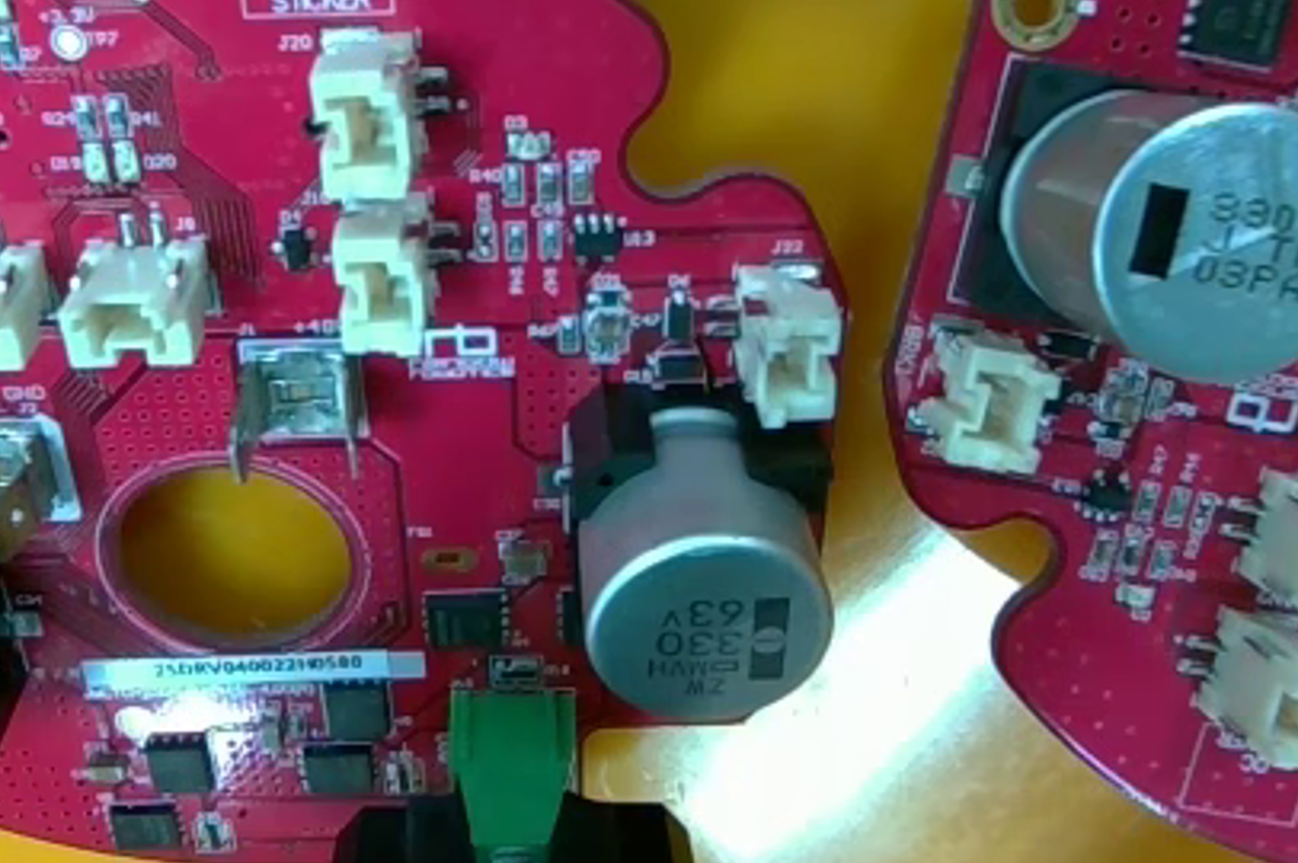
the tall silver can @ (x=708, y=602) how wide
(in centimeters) That'd be about 1.5 centimeters.
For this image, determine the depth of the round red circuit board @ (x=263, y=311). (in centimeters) Depth: 8.7 centimeters.
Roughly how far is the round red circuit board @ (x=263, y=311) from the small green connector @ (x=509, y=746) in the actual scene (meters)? 0.038 meters
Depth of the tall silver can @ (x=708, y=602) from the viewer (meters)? Roughly 0.078 meters from the viewpoint.
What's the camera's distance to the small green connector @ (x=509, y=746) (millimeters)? 95 millimeters.
